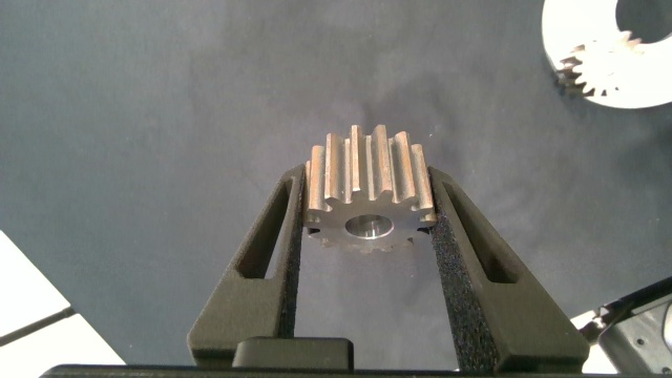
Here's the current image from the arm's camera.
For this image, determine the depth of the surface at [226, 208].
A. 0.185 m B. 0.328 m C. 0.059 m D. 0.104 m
B. 0.328 m
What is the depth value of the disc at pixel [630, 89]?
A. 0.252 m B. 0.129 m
A. 0.252 m
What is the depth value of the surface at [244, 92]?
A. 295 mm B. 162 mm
A. 295 mm
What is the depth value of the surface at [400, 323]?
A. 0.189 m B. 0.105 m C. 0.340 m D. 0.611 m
C. 0.340 m
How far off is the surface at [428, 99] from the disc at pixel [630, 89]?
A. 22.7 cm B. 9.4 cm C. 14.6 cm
C. 14.6 cm
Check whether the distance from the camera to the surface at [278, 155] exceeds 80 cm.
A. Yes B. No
B. No
